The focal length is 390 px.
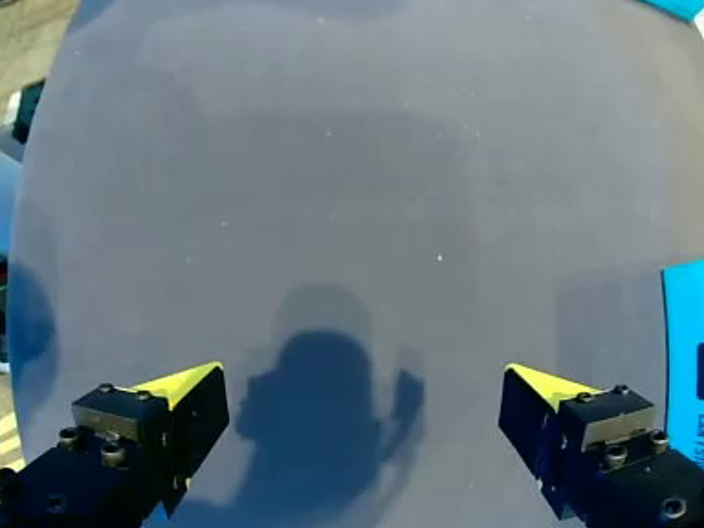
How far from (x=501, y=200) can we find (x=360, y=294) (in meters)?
0.139

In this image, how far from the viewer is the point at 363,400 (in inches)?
10.67

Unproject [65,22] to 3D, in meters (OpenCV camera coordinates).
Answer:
(-0.358, -0.282, 0.303)

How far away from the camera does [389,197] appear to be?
0.293 metres

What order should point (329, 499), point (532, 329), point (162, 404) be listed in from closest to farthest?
point (162, 404), point (329, 499), point (532, 329)

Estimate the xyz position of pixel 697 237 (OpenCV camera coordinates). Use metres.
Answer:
(0.392, -0.019, 0.307)

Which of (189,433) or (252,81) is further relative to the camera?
(252,81)

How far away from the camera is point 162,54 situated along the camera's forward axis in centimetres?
30.1

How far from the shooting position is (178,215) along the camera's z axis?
11.09 inches

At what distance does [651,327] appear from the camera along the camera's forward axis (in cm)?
29.0

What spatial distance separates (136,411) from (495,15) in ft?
1.445

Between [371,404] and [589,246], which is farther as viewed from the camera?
[589,246]

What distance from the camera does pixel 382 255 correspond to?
286 mm

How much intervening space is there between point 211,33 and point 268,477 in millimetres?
393

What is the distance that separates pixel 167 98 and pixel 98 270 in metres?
0.163

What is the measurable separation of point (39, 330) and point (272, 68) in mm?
319

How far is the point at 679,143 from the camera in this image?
32.3 cm

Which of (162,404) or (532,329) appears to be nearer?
(162,404)

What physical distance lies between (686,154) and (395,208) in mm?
382

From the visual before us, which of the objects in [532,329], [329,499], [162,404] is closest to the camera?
[162,404]

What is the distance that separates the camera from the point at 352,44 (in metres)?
0.312

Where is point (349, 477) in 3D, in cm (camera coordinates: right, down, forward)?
(-0.3, 16.3, 26.2)

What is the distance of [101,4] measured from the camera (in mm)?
308
